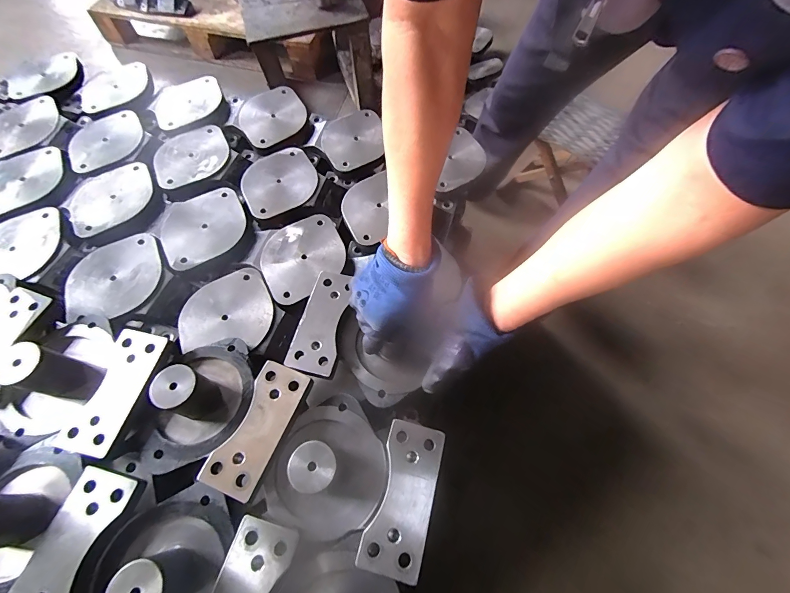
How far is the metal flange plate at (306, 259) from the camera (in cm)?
56.8
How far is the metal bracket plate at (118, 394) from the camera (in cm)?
42.4
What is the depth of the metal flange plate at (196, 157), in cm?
66.1
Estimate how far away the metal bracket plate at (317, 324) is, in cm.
46.8
